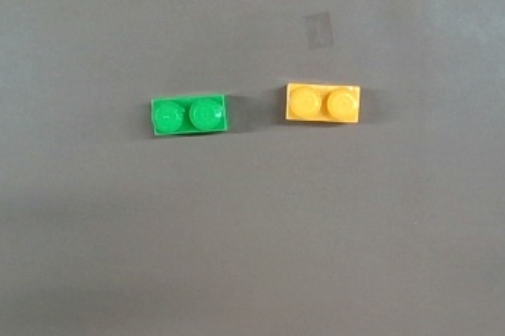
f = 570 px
> What is the distance between the camera and the small yellow two-stud plastic block at pixel (309, 102)? Report lengths in millimeters.
474
> narrower than 50 mm, the green brick at pixel (187, 114)?
yes
> How far apart are the small yellow two-stud plastic block at pixel (309, 102) and the green brick at pixel (187, 114) in real space, point to point? Report lengths in millimeters.
103
> Determine the physical width of the small yellow two-stud plastic block at pixel (309, 102). Report lengths in millimeters.
31
> Check the length of the green brick at pixel (187, 114). Report lengths in millimeters.
62
> If you measured the small yellow two-stud plastic block at pixel (309, 102) with a tape, what would you get along its longest side? Report lengths in millimeters.
60
